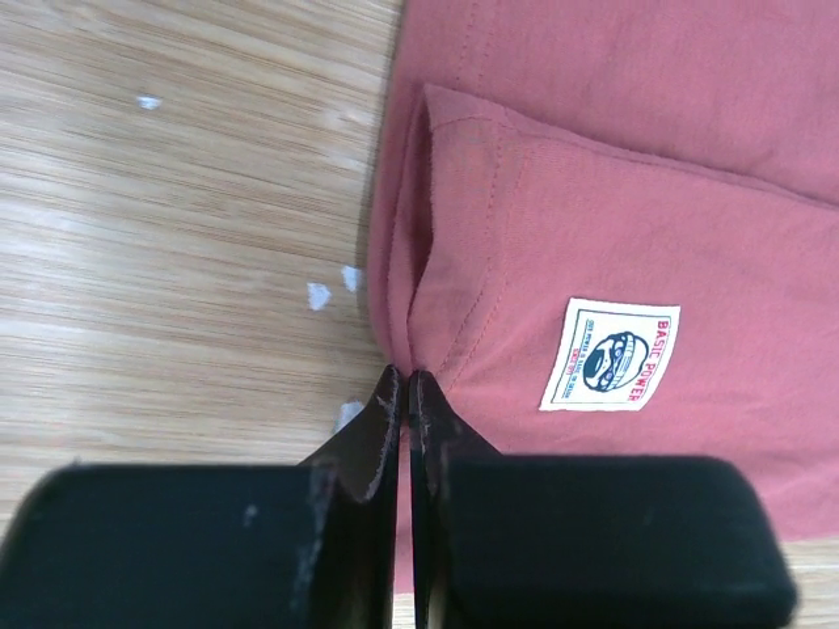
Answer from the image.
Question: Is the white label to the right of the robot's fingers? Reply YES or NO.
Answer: YES

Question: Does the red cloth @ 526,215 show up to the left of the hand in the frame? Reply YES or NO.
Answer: NO

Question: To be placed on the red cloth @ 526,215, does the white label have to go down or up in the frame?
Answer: up

